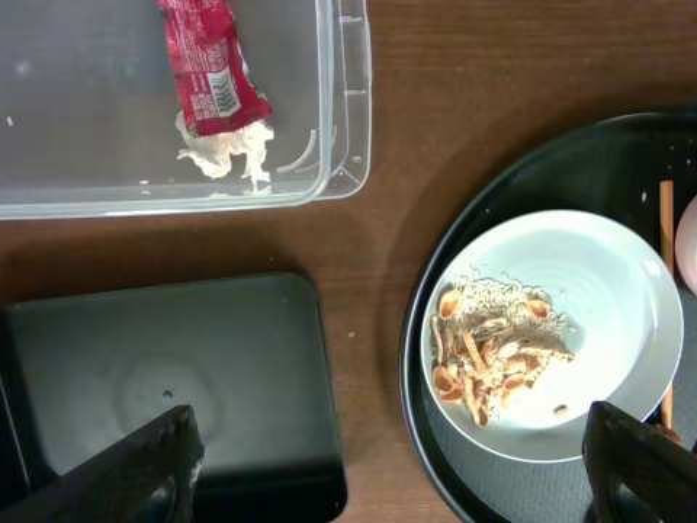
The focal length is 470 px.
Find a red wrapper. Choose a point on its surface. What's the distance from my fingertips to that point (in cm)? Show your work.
Where the fingertips would meet: pixel (391, 429), depth ≈ 9.5 cm
Red wrapper: pixel (222, 100), depth ≈ 29.2 cm
Ahead = object depth - fingertip depth = 29.2 - 9.5 = 19.7 cm
Right of the fingertips ≈ -10.7 cm
Down from the fingertips ≈ -13.4 cm
Distance = sqrt(ahead^2 + right^2 + down^2) = sqrt(19.7^2 + (-10.7)^2 + (-13.4)^2) = 26.1 cm
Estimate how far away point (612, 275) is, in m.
0.339
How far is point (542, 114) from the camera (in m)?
0.329
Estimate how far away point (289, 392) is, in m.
0.358
